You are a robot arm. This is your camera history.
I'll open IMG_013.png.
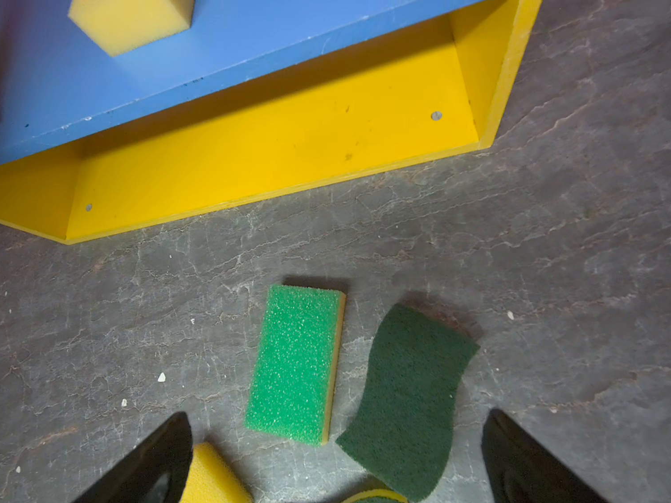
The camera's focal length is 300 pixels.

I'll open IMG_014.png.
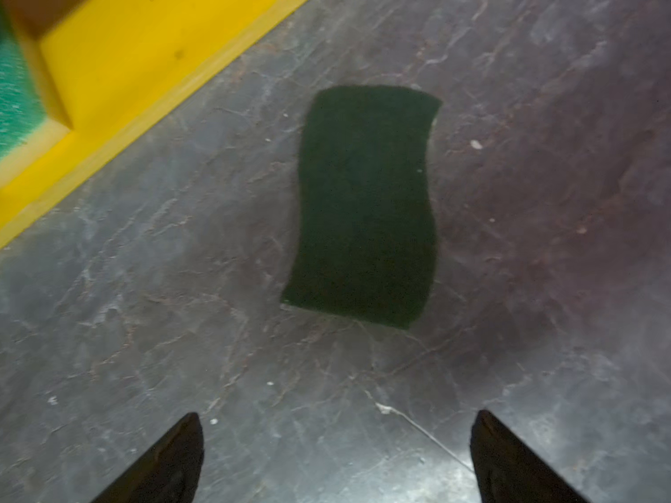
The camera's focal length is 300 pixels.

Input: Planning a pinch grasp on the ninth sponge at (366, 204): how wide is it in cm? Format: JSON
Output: {"result_cm": 7.6}
